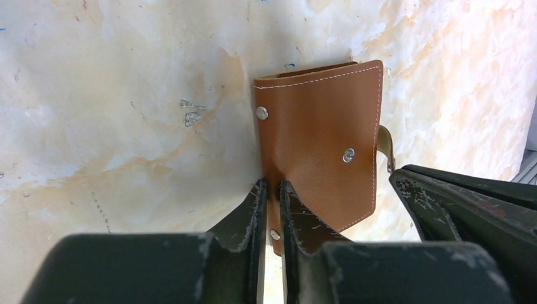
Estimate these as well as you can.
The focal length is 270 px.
Input: Tell me the distance from the camera to the reddish-brown leather card holder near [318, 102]. Answer in a sentence.
Output: The reddish-brown leather card holder sits about 14.6 centimetres away.
Input: I need to center on the reddish-brown leather card holder. Shift left or right? Answer in a sentence.
Output: Pretty sure it's right.
